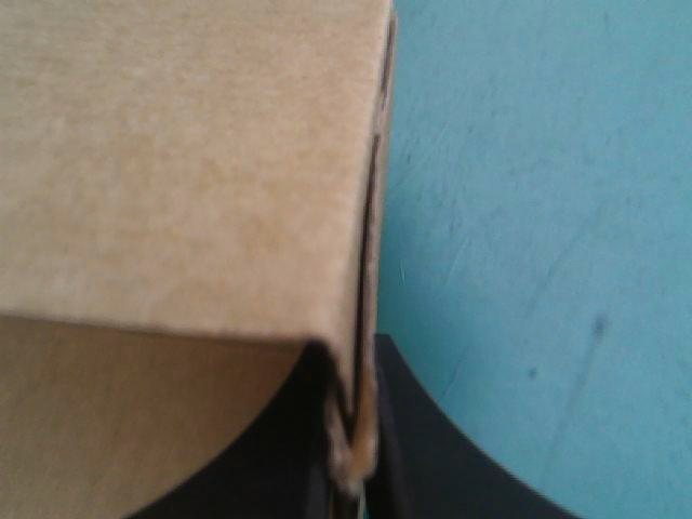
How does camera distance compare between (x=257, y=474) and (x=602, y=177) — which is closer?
(x=257, y=474)

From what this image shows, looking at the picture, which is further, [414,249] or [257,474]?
[414,249]

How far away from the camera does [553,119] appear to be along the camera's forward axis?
24.0cm

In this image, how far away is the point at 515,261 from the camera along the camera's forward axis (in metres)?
0.240

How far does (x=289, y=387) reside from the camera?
94mm

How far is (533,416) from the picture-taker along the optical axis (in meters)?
0.237

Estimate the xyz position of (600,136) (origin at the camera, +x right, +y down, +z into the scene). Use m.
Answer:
(0.113, -0.043, 0.237)

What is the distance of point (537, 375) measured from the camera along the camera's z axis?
237 mm

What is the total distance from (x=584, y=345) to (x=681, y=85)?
0.120m

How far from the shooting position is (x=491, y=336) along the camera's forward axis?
0.240 meters

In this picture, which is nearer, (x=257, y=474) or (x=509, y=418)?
(x=257, y=474)

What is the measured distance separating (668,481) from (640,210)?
0.117 meters

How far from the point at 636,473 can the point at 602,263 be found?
3.57 inches

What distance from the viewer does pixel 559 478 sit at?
0.768 ft

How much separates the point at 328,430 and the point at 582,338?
18.7 centimetres

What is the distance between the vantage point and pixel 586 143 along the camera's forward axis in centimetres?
23.8

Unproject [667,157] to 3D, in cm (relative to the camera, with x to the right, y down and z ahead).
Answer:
(14.0, -3.3, 23.4)
